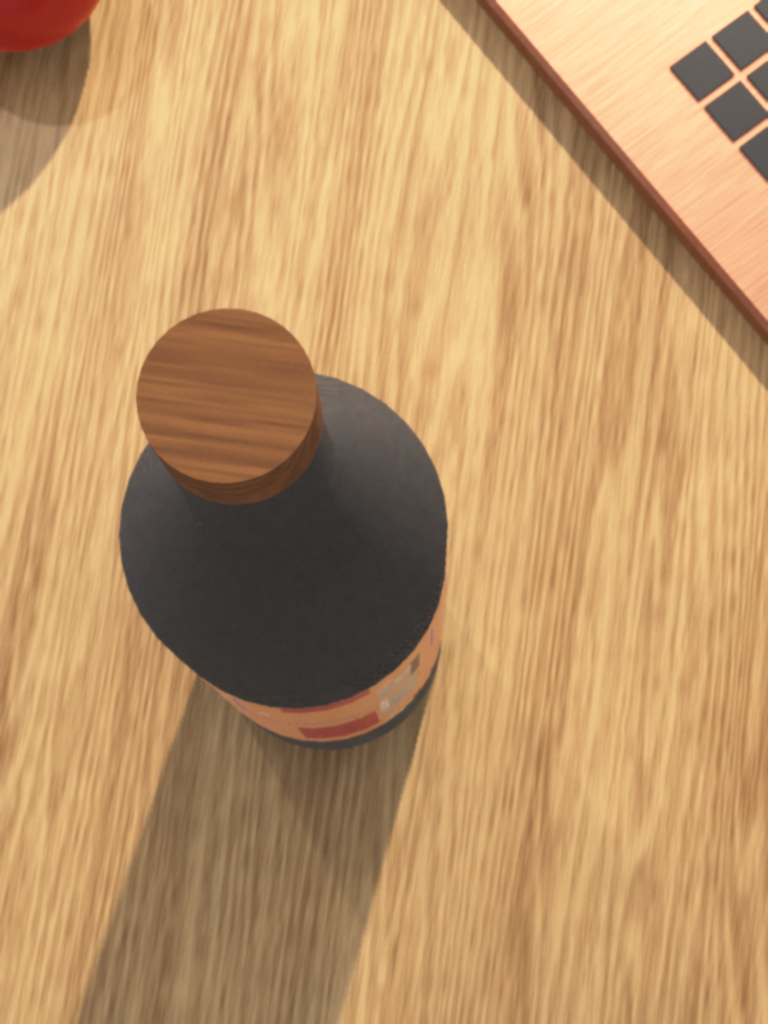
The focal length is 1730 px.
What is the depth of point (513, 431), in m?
0.594
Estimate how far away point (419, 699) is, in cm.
56.3
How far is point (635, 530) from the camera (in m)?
0.586
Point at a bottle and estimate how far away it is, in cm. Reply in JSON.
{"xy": [284, 533], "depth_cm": 33.0}
